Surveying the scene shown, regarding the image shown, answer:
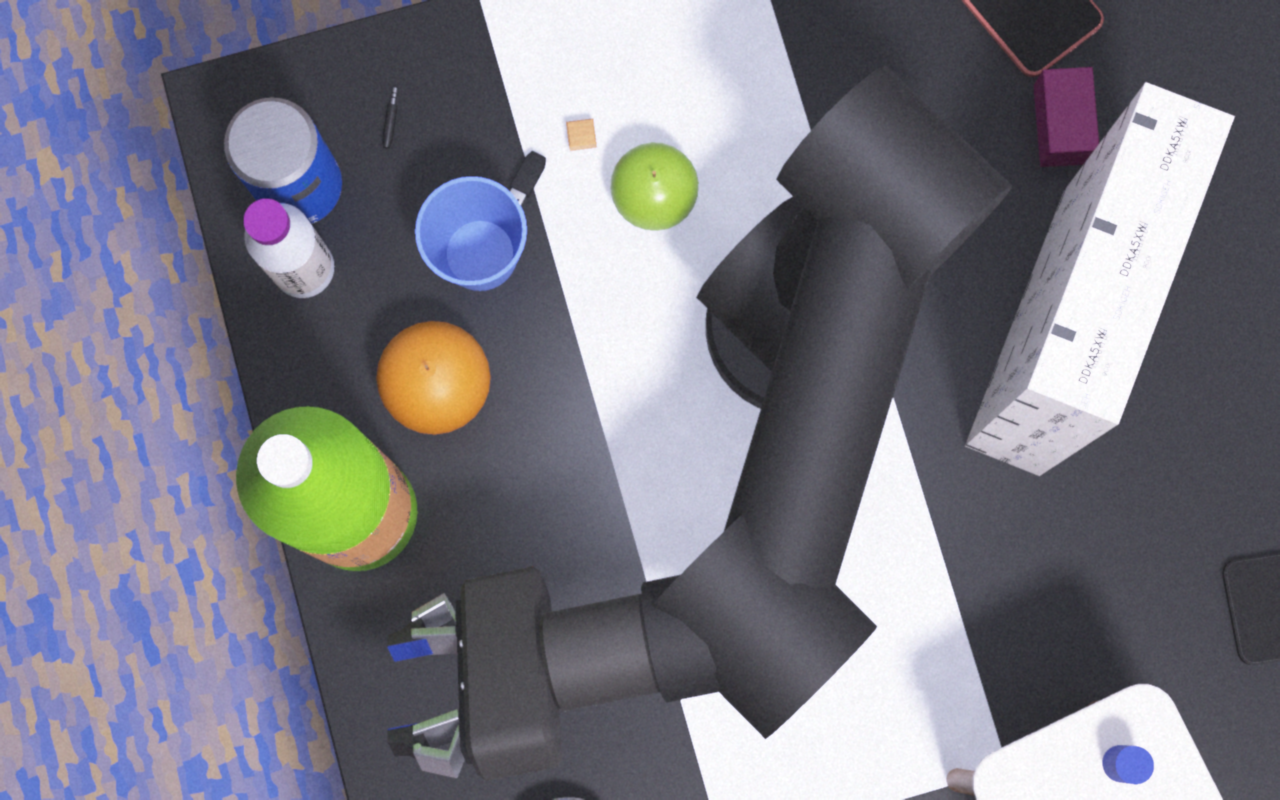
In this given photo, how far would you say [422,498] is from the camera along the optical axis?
1.551 meters

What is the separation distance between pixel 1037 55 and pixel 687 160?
0.286 meters

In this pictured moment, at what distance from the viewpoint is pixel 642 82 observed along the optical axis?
1.598 m

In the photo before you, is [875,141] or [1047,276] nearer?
[875,141]

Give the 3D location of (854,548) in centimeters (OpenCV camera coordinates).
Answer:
(15.9, 11.0, 154.1)

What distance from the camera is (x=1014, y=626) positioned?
1.531 metres

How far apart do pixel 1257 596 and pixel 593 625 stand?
20.49 inches

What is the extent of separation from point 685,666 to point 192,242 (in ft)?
3.636

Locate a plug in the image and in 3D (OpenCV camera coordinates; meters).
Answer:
(528, 176), at (-0.084, -0.169, 1.577)

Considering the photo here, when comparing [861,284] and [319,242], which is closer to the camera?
[861,284]

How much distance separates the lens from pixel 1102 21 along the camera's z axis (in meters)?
1.594

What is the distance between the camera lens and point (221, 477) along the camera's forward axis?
2.197 metres

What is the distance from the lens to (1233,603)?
1.524 meters

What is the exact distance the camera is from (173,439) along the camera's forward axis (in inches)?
86.78

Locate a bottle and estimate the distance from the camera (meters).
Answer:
(325,489), 1.280 meters

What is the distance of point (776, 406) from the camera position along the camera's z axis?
1319 millimetres

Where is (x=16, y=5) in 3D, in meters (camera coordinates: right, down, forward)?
(-0.682, -0.432, 2.280)

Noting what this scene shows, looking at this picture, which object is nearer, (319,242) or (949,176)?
(949,176)

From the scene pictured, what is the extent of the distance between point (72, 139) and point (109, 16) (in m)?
0.143
